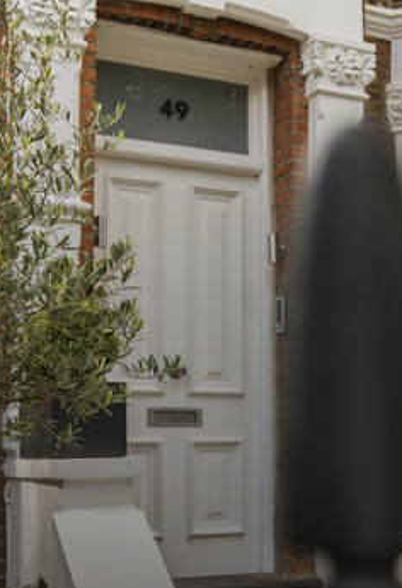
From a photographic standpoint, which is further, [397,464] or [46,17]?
[46,17]

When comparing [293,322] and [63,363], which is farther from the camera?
[63,363]

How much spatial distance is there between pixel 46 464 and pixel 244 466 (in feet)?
6.25

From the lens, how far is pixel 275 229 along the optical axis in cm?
638

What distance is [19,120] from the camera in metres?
4.12

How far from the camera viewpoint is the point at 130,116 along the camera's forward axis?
6143mm

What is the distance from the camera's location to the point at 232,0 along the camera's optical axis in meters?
5.91

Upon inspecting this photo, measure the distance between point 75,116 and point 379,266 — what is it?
4.86m

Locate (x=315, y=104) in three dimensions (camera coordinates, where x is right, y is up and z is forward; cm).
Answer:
(71, 116, 615)

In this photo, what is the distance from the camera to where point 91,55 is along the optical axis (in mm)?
5536

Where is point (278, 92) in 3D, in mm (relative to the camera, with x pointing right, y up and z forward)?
(494, 1273, 6390)

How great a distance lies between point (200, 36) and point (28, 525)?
9.73ft

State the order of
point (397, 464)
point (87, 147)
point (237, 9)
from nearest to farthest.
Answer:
point (397, 464)
point (87, 147)
point (237, 9)

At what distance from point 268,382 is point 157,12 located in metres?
2.31

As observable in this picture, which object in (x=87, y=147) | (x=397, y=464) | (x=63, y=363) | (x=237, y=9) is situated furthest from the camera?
(x=237, y=9)

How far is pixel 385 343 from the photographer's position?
606 mm

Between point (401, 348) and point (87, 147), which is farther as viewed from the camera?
point (87, 147)

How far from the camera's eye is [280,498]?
6023 millimetres

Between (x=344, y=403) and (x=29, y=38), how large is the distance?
13.7 ft

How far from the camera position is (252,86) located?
647 cm

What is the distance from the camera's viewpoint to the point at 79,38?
5436 mm

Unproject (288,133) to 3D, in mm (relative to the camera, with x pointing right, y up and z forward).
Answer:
(546, 991, 6234)

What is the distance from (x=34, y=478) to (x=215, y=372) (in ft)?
5.59
